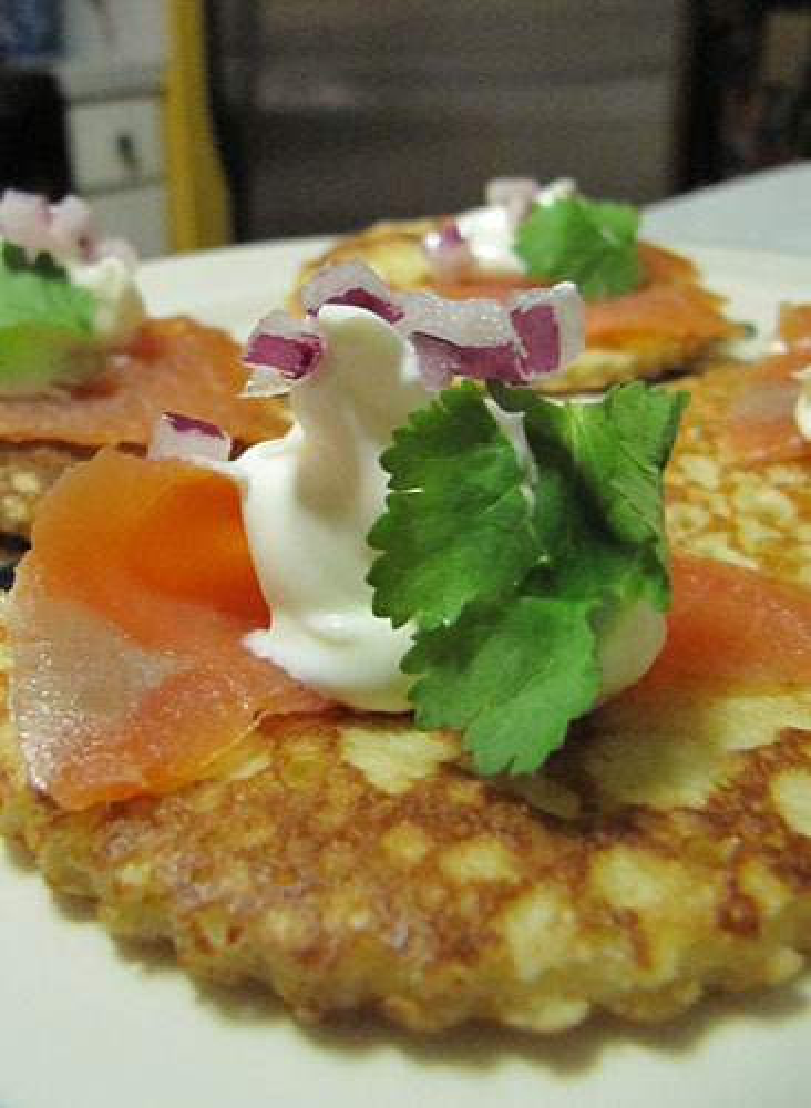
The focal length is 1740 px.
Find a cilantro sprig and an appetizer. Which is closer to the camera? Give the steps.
Cilantro sprig: at (519, 555), depth ≈ 14.4 cm
Appetizer: at (557, 249), depth ≈ 25.2 cm
Compare the depths: 14.4 < 25.2
Closer: cilantro sprig
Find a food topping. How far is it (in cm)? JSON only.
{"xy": [455, 515], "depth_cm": 14.5}
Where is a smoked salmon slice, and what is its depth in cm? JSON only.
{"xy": [637, 306], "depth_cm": 25.2}
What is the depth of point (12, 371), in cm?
21.2
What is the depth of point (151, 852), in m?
0.14
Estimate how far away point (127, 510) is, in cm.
16.4
